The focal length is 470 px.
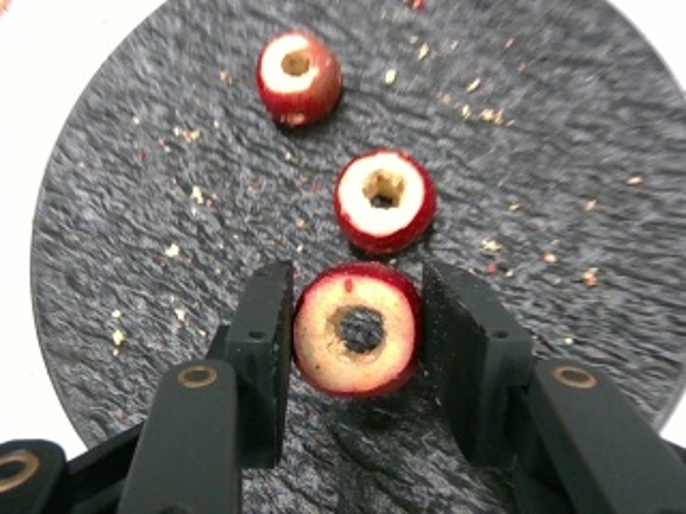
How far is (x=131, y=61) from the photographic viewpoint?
0.170m

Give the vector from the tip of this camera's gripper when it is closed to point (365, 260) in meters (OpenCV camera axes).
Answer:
(0.004, -0.005, 0.040)

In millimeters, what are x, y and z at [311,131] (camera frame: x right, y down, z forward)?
(-11, -45, 165)

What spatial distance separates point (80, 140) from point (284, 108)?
7.8 centimetres

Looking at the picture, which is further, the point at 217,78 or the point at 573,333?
the point at 217,78

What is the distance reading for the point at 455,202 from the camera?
151 mm

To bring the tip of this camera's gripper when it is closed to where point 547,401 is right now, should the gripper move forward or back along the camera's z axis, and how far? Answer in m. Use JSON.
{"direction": "back", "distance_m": 0.051}

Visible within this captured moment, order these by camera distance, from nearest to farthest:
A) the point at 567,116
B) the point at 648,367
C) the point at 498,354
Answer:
the point at 498,354
the point at 648,367
the point at 567,116

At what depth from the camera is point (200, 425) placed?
55 mm

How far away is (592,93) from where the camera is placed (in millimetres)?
145

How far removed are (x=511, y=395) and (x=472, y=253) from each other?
0.078 m

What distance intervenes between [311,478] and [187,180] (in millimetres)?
108

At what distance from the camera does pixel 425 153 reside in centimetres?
15.7

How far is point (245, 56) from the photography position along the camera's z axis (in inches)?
6.76

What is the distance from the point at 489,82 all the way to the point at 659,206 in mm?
63

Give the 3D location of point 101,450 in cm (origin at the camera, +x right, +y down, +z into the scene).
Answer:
(-3.3, 2.7, 6.2)

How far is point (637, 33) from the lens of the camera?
5.59 inches

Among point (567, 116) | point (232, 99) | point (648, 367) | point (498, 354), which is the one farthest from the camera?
point (232, 99)

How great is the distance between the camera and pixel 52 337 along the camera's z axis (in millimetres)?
147

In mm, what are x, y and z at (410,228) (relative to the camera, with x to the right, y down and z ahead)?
(19, -8, 134)

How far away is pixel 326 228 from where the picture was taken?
0.157m

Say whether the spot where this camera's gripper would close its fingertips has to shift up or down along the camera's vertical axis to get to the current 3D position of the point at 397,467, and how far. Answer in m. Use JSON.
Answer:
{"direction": "down", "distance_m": 0.052}

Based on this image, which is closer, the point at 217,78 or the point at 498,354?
the point at 498,354

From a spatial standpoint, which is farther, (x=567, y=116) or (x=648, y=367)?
(x=567, y=116)

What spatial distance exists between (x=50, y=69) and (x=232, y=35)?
9.7 cm

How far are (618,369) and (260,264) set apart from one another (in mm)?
108

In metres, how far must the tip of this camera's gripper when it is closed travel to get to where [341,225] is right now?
0.032
